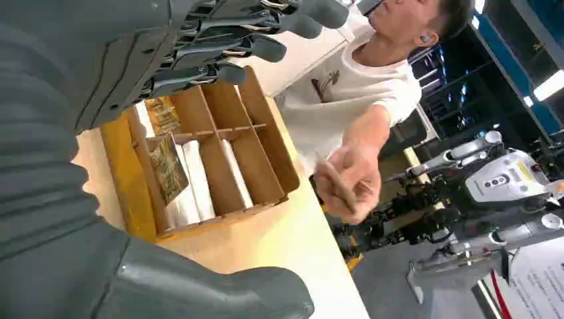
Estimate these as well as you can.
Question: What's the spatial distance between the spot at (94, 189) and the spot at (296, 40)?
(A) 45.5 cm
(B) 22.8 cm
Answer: A

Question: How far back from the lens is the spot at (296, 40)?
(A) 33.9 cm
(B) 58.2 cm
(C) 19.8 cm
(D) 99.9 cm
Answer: B

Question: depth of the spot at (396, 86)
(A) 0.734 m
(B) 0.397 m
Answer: A

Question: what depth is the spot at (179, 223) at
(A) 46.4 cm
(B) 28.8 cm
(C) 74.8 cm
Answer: B

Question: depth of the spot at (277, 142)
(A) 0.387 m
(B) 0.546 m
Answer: A

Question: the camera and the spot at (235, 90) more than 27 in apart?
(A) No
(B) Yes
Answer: A

